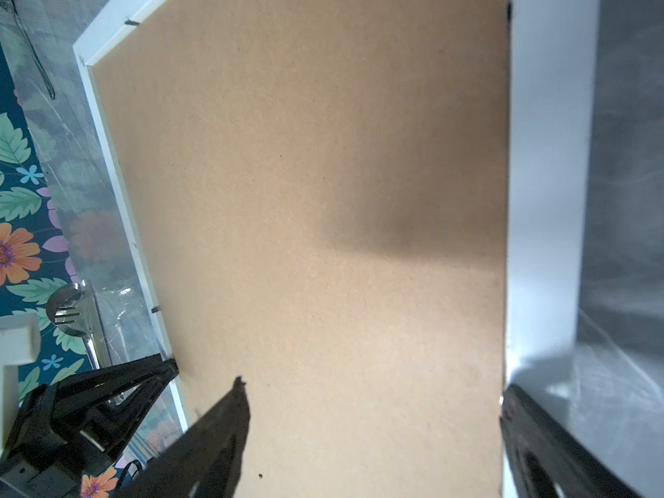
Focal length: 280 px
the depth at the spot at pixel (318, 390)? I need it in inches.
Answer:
about 6.6 inches
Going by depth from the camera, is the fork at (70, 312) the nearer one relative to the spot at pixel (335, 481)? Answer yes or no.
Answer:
no
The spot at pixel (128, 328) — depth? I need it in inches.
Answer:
about 18.6 inches
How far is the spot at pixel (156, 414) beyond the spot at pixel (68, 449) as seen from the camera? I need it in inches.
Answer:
about 9.8 inches
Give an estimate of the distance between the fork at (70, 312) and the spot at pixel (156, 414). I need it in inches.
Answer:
about 8.6 inches
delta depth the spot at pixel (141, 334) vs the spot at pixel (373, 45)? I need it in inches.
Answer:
about 13.4 inches
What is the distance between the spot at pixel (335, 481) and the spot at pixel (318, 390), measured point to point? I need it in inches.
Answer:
about 2.5 inches
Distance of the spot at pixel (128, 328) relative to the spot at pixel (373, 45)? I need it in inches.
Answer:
about 20.5 inches
